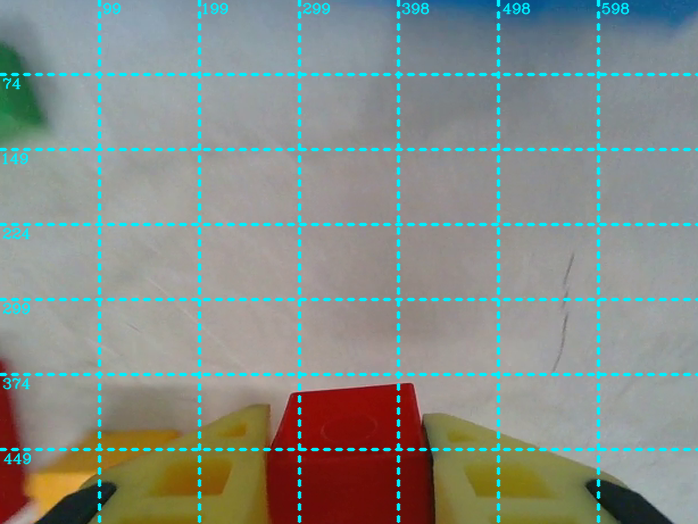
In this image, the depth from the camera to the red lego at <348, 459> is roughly 7.1 cm.
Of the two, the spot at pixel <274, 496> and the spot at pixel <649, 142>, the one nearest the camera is the spot at pixel <274, 496>.
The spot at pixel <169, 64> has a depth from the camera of 16.5 cm.
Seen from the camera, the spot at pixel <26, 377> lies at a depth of 17.9 cm.
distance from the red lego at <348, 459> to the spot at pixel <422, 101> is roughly 13.1 cm
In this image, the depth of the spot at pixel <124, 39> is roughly 16.5 cm.
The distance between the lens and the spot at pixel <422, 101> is 16.3 cm.
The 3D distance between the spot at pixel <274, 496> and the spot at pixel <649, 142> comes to 17.1 cm.
